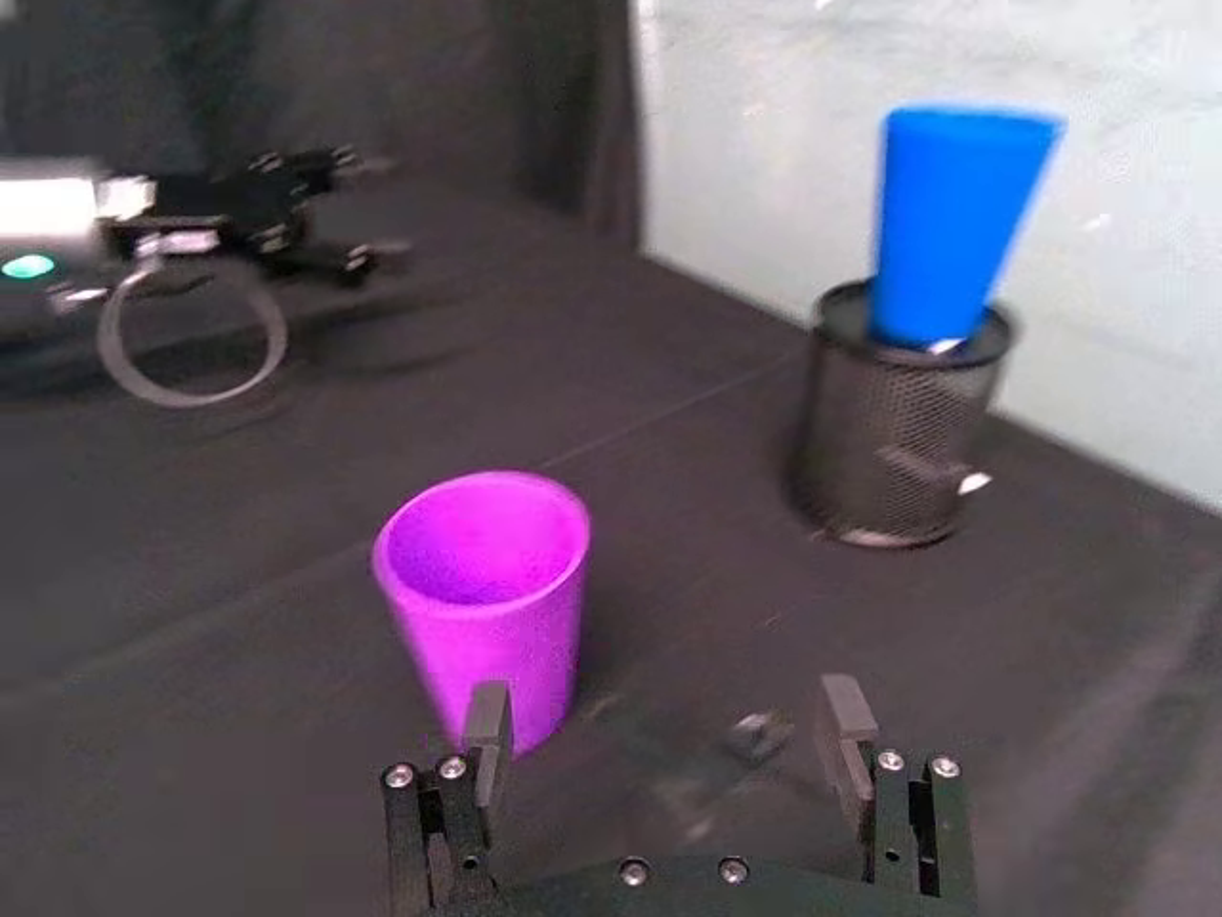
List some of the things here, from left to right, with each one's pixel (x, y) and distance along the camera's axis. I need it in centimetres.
purple cup: [482, 575], 26.8 cm
black mesh pen holder: [883, 459], 32.1 cm
blue cup: [959, 182], 26.4 cm

